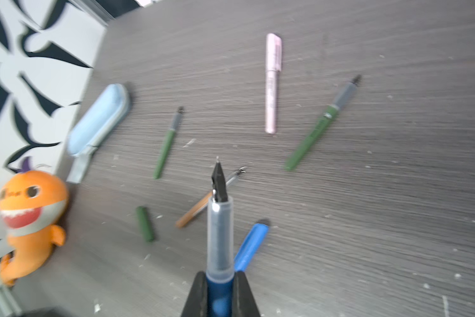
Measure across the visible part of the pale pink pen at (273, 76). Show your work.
Physical span ≈ 13.8 cm
Endpoints: (272, 133), (274, 34)
Apparent span = √((274 − 272)² + (133 − 34)²) = 99 px
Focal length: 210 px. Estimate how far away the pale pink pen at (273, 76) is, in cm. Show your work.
Distance = focal length × physical span ÷ apparent span = 210 × 13.8 ÷ 99 = 29.3 cm
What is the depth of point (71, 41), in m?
0.617
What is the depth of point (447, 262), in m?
0.167
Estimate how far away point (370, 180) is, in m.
0.207
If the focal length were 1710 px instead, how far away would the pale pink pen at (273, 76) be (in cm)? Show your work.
Distance = focal length × physical span ÷ apparent span = 1710 × 13.8 ÷ 99 = 238.4 cm
